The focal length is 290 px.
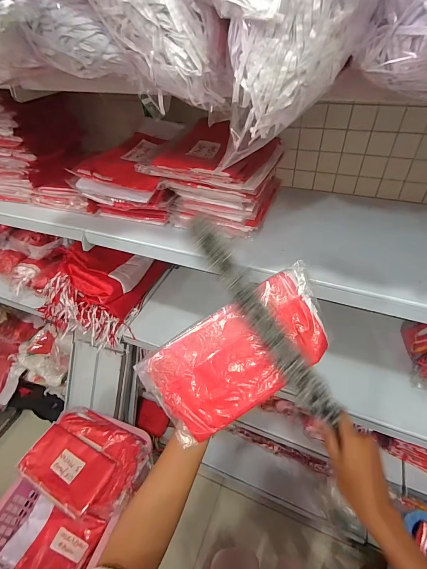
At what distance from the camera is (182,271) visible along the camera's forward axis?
1022 millimetres

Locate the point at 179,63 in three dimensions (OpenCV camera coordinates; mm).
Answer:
(-31, -204, 271)

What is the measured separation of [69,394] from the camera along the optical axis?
1191 millimetres

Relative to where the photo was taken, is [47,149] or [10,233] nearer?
[47,149]

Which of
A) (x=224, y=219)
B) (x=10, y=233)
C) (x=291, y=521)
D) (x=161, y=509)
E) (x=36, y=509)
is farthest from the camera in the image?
(x=291, y=521)

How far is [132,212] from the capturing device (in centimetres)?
62.8

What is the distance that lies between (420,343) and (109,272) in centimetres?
86.2

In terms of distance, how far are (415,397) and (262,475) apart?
0.76 meters

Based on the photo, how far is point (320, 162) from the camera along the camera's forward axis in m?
0.72

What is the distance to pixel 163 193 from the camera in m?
0.61

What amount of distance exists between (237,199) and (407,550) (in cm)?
53.6

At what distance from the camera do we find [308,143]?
0.70 m

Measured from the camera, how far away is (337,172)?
28.22 inches

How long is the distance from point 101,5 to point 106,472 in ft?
2.96

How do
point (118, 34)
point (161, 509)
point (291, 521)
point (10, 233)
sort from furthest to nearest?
point (291, 521) → point (10, 233) → point (161, 509) → point (118, 34)

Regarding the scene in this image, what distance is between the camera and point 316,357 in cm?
43.4

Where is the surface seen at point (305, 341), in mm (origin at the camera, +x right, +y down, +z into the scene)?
(136, 83, 431)

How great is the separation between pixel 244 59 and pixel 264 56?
0.02 meters

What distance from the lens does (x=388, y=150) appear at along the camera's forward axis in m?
0.64

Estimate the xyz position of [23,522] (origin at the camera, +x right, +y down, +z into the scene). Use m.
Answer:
(-0.510, 0.640, 0.791)

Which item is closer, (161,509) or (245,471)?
(161,509)

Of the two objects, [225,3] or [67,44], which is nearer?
[225,3]

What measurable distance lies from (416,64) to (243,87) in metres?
0.13
